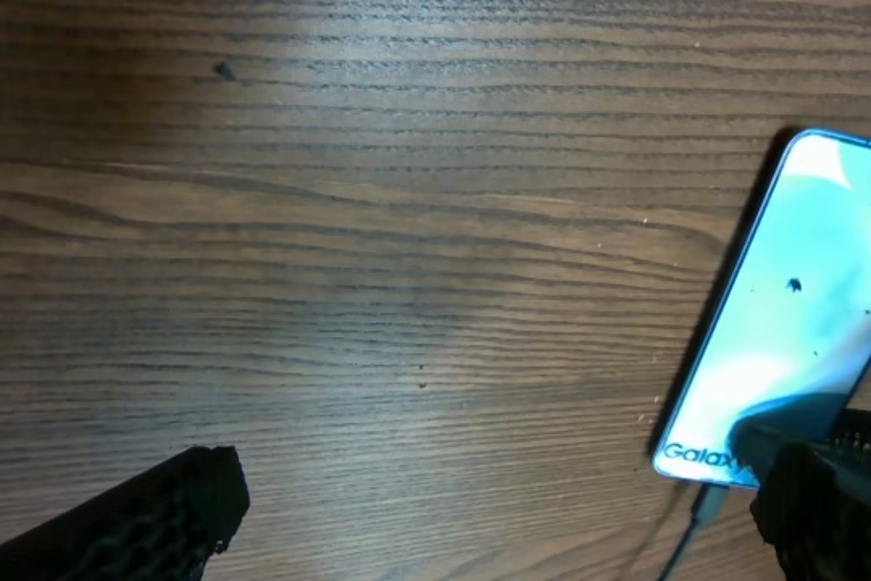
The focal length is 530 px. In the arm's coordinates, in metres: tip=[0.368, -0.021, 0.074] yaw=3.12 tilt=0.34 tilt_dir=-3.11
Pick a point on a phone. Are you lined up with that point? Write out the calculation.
Phone: pixel (863, 196)
Where the gripper would land: (391, 292)
Gap right in the picture ~ 0.178 m
Gap up in the picture ~ 0.022 m
Picture right, in the arm's axes = (cos(yaw), sin(yaw)) = (cos(3.12), sin(3.12)) = (-1.000, 0.022)
Picture up, in the arm's axes = (-sin(yaw), cos(yaw)) = (-0.022, -1.000)
Move = gap right * picture right + gap up * picture up = 0.178 * (-1.000, 0.022) + 0.022 * (-0.022, -1.000) = (-0.178, -0.018) m
Target = tip + move = (0.368, -0.021) + (-0.178, -0.018) = (0.190, -0.039) m
Distance to move = sqrt((-0.178)**2 + (-0.018)**2) = 0.179 m
Lined up (within 0.02 m)? 0.179 >= 0.02, so no
